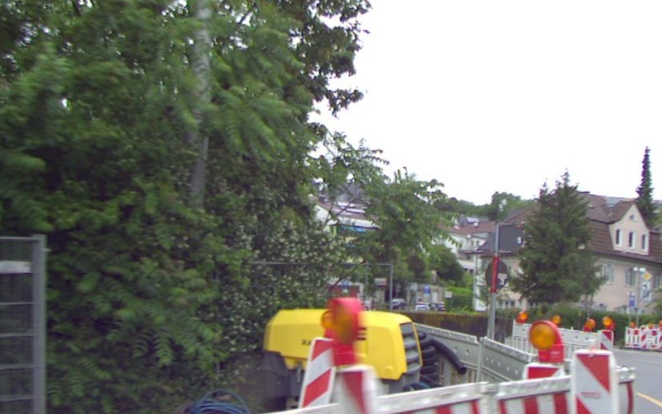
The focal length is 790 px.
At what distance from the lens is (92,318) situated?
9229 mm

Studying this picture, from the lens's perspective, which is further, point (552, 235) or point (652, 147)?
point (652, 147)

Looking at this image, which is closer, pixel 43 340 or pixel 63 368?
pixel 43 340

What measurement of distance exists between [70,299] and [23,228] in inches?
36.8

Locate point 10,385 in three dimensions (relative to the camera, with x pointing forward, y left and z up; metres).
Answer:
(7.95, 3.39, -1.80)

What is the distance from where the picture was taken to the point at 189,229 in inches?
376

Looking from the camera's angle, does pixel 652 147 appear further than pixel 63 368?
Yes

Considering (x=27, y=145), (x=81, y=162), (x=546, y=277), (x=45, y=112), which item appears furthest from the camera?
(x=546, y=277)

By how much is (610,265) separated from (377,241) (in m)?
57.8

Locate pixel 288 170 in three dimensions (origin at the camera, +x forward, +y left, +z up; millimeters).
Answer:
(12825, 704, 560)

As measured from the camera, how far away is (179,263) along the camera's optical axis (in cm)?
962

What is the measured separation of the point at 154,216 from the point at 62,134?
2368 millimetres

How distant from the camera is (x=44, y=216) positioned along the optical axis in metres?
8.24

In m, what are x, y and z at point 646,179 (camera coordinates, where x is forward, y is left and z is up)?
(80.22, -30.67, 2.36)

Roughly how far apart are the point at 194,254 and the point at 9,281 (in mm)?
2338

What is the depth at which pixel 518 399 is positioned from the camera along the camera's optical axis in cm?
497

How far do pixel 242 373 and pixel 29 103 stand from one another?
4673 mm

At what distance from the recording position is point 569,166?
201ft

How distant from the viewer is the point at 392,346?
369 inches

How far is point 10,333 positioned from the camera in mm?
8013

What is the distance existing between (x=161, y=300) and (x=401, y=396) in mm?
3066

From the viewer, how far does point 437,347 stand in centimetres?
1125

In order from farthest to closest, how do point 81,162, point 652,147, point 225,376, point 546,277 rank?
point 652,147 > point 546,277 > point 225,376 > point 81,162
